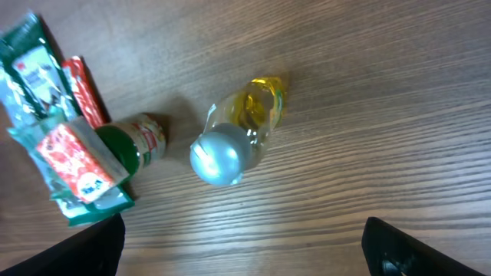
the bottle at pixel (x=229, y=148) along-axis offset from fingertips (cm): 4.2
